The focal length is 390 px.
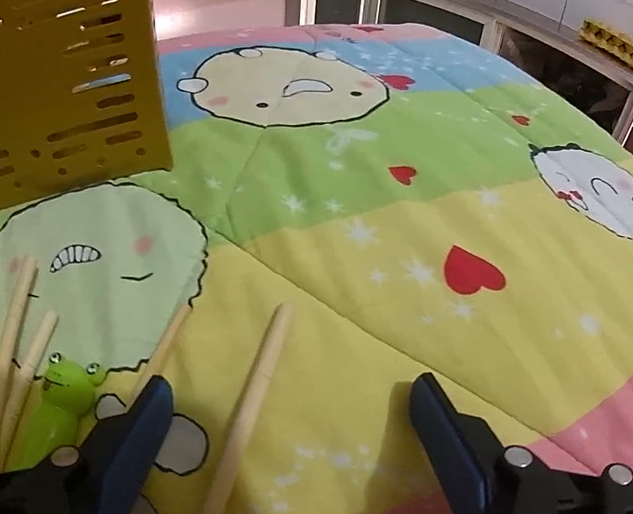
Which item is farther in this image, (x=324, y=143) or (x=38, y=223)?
(x=324, y=143)

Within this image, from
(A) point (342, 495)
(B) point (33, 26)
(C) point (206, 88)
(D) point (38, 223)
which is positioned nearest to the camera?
(A) point (342, 495)

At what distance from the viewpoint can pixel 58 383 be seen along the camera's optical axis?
0.096 m

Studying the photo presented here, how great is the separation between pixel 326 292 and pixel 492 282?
0.225 ft

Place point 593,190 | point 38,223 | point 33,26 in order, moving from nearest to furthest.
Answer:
point 33,26
point 38,223
point 593,190

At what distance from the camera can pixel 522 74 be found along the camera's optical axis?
309 millimetres

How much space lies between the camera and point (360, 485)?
0.324 ft

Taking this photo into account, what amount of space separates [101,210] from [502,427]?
192 mm

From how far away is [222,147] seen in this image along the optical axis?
0.207 m

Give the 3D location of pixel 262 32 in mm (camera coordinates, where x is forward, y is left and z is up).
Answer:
(348, 51, 229)

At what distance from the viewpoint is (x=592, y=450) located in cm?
10.2

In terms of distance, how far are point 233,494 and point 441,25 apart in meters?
1.459

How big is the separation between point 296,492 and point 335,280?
7.9cm

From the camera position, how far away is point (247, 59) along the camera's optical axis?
0.947 feet

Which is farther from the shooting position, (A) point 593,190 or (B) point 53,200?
(A) point 593,190

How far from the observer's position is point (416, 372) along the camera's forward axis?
124mm

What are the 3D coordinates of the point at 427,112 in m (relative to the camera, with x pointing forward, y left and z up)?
(0.243, -0.075, 0.097)

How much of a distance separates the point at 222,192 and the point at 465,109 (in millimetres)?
185

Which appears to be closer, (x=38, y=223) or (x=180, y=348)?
(x=180, y=348)

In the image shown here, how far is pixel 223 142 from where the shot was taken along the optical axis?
0.210 meters

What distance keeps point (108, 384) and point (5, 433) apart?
0.045 metres

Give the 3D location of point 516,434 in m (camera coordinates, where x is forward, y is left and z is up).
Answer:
(0.109, -0.068, -0.058)

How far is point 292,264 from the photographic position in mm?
153
